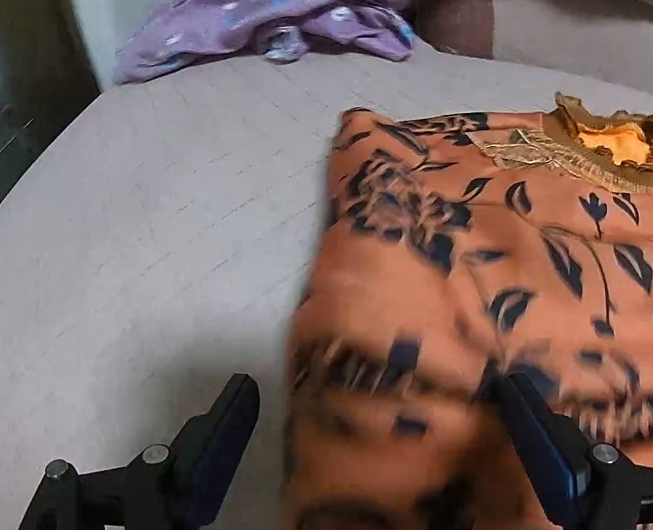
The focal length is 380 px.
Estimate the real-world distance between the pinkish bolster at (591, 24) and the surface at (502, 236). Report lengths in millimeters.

Roughly 510 mm

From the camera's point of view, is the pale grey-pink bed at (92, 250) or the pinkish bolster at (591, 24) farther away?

The pinkish bolster

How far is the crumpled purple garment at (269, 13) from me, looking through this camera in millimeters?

Roughly 388 mm

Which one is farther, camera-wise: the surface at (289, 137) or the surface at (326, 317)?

The surface at (289, 137)

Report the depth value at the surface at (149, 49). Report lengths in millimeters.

Roughly 459 mm

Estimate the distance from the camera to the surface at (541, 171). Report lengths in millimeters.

Roughly 219 mm

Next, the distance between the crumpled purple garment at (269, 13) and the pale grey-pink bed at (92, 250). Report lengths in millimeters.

Roughly 347 mm

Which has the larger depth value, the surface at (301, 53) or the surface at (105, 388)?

The surface at (301, 53)

